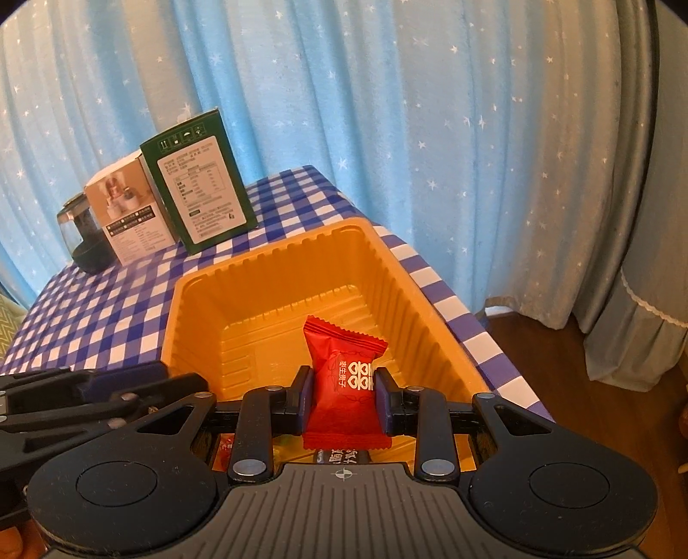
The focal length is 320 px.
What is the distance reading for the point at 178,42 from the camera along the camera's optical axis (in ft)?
1.53

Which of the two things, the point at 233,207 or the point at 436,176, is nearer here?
the point at 233,207

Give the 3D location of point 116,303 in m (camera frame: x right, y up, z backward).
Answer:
(-0.368, -0.010, -0.433)

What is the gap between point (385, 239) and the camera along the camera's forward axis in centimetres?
41.0

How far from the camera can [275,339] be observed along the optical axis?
31.9 centimetres

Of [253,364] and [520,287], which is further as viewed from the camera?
[520,287]

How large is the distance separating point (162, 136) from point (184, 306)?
26.6 centimetres

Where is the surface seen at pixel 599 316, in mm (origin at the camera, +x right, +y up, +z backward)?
(975, -73, -940)

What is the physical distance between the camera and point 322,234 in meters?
0.33

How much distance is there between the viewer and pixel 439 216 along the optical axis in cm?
84.0

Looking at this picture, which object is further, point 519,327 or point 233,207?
point 519,327

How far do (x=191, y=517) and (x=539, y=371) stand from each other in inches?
49.14

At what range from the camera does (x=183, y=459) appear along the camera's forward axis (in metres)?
0.06

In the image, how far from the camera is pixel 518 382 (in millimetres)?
227

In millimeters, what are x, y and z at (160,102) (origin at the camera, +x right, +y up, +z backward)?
(-405, 432, -533)

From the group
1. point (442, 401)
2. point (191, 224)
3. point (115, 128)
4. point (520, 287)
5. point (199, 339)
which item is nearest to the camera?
point (442, 401)

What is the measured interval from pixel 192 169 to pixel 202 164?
0.052 ft

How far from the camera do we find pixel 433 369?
0.676ft

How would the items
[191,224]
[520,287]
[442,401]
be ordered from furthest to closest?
[520,287], [191,224], [442,401]

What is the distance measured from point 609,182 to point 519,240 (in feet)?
1.28

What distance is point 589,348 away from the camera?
966 mm

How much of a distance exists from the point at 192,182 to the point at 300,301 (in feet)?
0.85

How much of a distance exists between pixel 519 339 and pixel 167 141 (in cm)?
127.0
